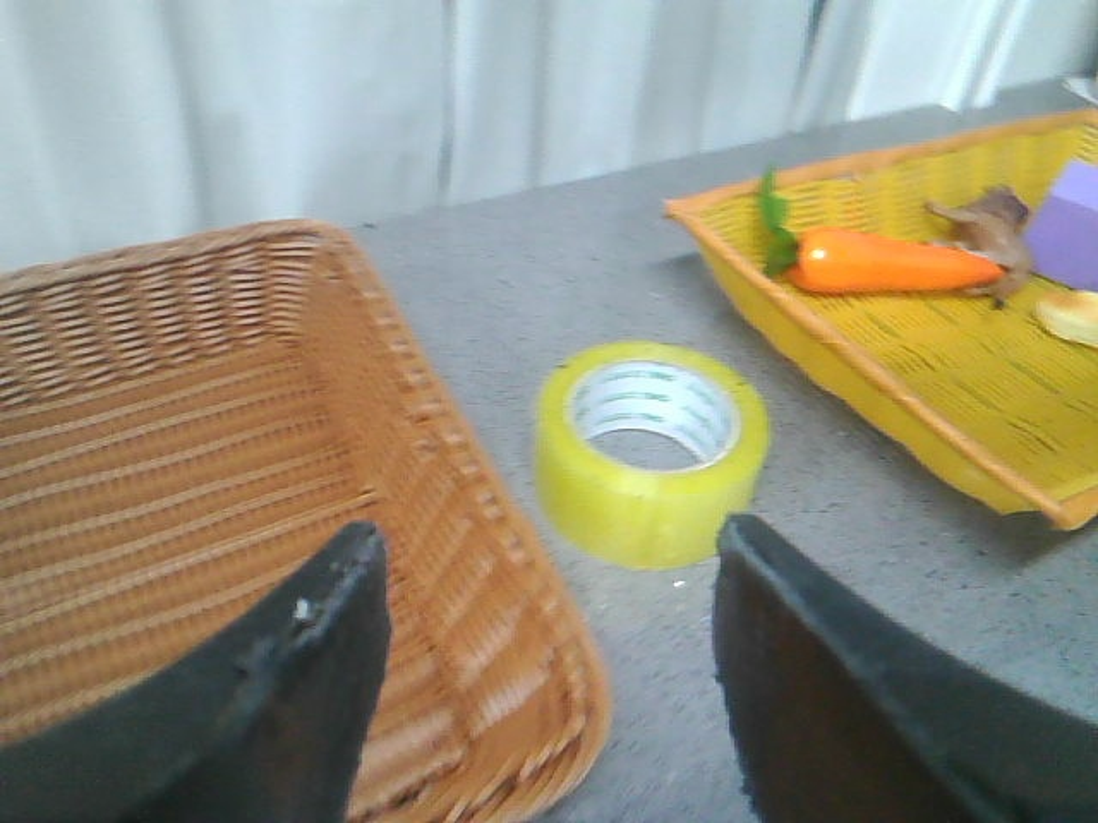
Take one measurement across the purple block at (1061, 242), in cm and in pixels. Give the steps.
True size ≈ 7.0 cm
Edges: (1061, 175), (1061, 282)
Apparent size = 282 − 175 = 107 px
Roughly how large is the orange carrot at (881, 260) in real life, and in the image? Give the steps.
True size ≈ 12.8 cm
Edges: (798, 260), (990, 260)
Apparent size = 990 − 798 = 192 px
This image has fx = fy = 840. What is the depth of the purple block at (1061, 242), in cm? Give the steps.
Distance from the camera = focal length × true size ÷ apparent size = 840 × 7.0 ÷ 107 = 55.0 cm
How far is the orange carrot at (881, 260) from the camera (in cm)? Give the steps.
Distance from the camera = focal length × true size ÷ apparent size = 840 × 12.8 ÷ 192 = 56.0 cm
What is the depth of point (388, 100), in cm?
53.9
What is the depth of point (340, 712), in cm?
9.2
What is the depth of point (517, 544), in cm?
31.6
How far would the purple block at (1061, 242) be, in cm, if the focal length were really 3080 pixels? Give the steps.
Distance from the camera = focal length × true size ÷ apparent size = 3080 × 7.0 ÷ 107 = 201.5 cm
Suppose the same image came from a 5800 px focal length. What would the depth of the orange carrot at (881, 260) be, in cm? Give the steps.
Distance from the camera = focal length × true size ÷ apparent size = 5800 × 12.8 ÷ 192 = 386.7 cm
